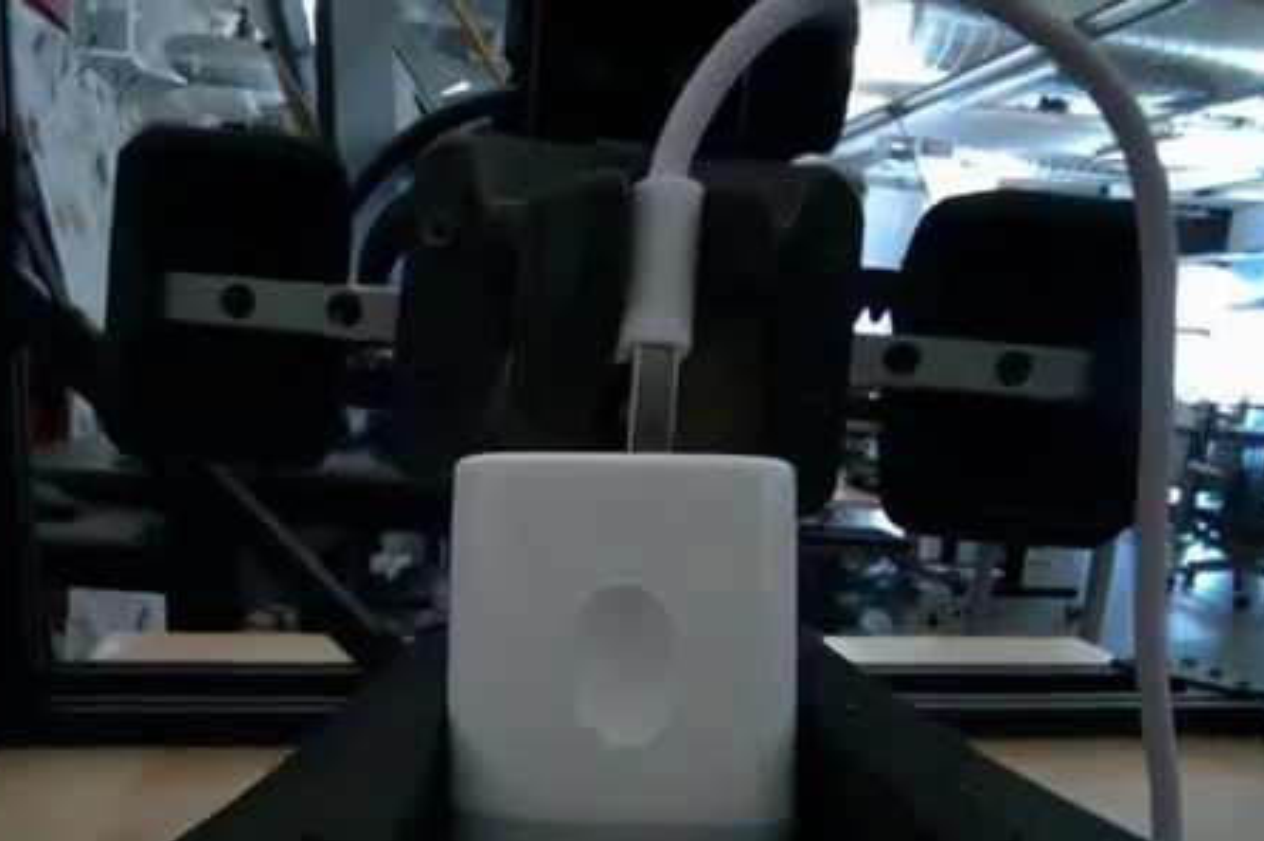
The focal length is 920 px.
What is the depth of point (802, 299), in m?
0.151
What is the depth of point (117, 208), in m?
0.168
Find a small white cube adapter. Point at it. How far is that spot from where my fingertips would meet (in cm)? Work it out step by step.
Where the fingertips would meet: pixel (603, 672), depth: about 10.9 cm
Small white cube adapter: pixel (623, 592), depth: about 8.5 cm
Ahead = object depth - fingertip depth = 8.5 - 10.9 = -2.4 cm
Right of the fingertips: about -0.1 cm
Down from the fingertips: about -1.1 cm
Distance = sqrt(ahead^2 + right^2 + down^2) = sqrt((-2.4)^2 + (-0.1)^2 + (-1.1)^2) = 2.6 cm
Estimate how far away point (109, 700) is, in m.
0.482
